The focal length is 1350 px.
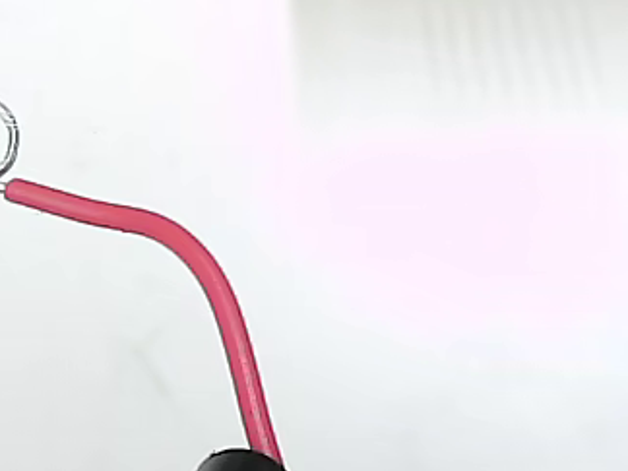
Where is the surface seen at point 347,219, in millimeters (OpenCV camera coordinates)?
(7, -3, 288)

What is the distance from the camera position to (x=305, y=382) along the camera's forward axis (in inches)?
10.73

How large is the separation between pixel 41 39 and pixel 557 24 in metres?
0.122

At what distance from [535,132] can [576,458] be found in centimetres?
7.6

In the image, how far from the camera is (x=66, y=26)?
312 millimetres

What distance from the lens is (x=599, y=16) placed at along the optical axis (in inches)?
12.18

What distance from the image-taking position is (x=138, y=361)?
0.275 meters

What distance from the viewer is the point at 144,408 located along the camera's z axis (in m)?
0.271

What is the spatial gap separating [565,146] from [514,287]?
0.037 m

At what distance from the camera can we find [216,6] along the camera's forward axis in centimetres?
31.3

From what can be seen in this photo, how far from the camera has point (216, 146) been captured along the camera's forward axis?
0.297m

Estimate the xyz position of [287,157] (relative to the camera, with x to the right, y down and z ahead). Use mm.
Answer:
(-6, -17, 295)

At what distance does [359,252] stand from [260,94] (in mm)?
45

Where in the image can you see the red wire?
[227, 311]

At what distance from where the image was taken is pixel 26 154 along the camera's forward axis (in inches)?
11.70
